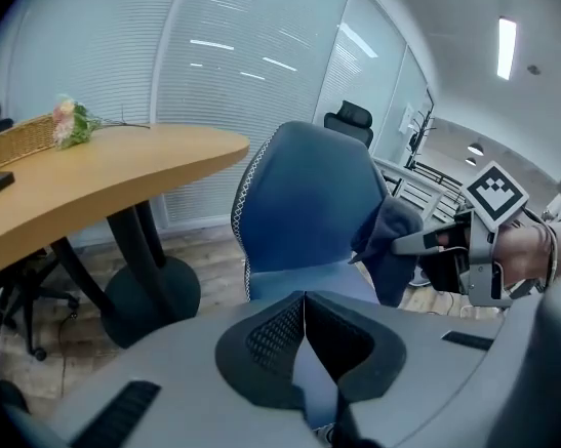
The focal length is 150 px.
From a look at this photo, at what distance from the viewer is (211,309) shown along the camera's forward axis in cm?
68.2

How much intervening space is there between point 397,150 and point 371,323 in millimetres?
2748

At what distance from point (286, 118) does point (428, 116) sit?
2332mm

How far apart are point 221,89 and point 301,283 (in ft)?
3.361

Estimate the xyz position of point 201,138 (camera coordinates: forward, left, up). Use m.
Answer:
(0.299, 0.177, 0.183)

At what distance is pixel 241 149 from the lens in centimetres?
26.4

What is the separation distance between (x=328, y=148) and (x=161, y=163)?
1.052 feet

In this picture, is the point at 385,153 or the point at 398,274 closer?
the point at 398,274

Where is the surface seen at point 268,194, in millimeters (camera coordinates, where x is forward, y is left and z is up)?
(295, 24, 57)

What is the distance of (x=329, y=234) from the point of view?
0.402m

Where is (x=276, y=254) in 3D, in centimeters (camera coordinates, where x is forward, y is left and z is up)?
(38.7, 1.1, -7.8)

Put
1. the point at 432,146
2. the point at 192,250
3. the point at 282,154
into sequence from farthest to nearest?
the point at 432,146, the point at 192,250, the point at 282,154

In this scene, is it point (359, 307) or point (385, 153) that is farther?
point (385, 153)

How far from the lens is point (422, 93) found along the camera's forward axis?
1.361 metres

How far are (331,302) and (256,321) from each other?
4.5cm

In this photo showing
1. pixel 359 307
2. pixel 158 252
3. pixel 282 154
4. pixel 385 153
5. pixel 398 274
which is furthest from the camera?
pixel 385 153

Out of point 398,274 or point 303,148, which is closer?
point 398,274

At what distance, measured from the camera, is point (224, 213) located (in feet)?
3.960

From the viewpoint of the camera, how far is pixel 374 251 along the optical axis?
212 mm

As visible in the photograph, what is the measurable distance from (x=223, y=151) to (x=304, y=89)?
1.065 metres

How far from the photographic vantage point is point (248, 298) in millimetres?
360

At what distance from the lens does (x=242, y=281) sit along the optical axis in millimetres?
841

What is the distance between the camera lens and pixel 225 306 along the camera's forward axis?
70.8 cm
